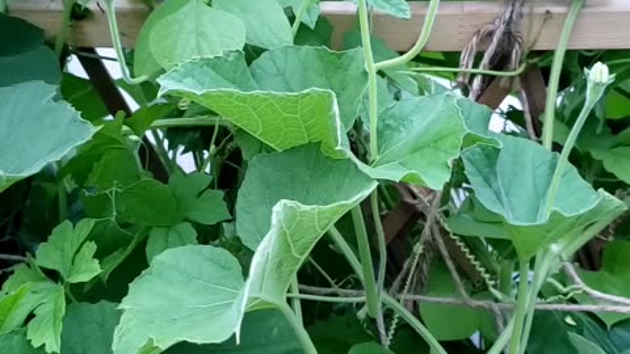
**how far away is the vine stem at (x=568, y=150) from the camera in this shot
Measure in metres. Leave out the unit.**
1.219

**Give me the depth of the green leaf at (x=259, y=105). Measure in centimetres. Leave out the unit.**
114.2

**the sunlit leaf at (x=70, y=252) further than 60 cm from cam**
Yes

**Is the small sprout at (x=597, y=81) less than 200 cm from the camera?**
Yes

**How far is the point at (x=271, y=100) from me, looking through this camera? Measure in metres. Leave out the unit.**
1.133

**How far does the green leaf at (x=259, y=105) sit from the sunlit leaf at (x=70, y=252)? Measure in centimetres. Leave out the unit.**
29.3

